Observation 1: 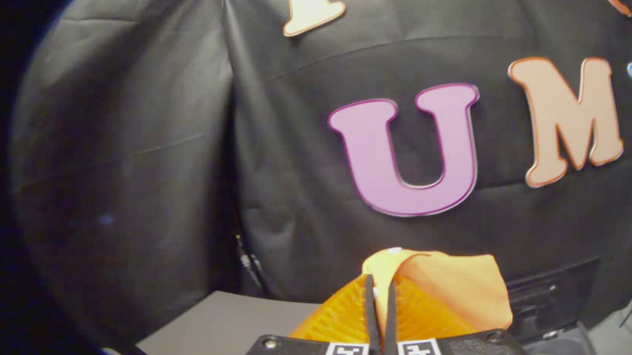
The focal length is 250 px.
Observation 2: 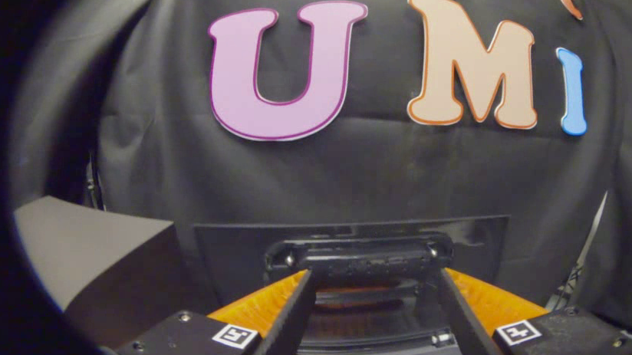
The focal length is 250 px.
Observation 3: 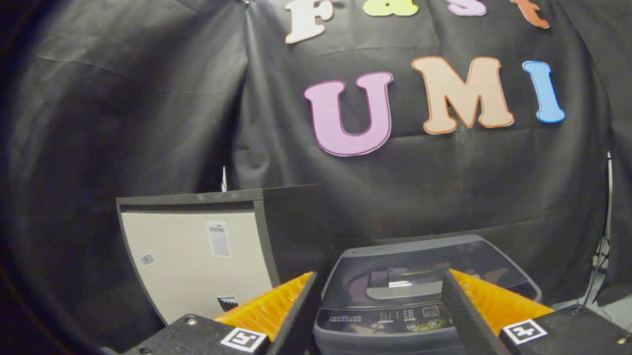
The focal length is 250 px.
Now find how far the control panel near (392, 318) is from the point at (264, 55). 39.9 inches
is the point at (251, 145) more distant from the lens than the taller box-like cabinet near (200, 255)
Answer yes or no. yes
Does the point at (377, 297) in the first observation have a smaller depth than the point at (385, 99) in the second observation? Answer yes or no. yes
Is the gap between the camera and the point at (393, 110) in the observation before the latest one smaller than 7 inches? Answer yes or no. no
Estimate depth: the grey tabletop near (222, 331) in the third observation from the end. 13.8 inches
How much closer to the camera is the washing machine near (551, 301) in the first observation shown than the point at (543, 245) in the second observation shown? 4.6 inches
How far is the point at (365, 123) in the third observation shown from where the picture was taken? 29.8 inches
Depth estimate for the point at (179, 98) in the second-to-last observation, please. 16.5 inches
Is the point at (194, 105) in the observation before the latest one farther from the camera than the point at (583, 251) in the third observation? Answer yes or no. no
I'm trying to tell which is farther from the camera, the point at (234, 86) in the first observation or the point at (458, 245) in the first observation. the point at (234, 86) in the first observation
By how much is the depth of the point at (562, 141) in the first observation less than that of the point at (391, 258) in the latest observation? 9.7 inches
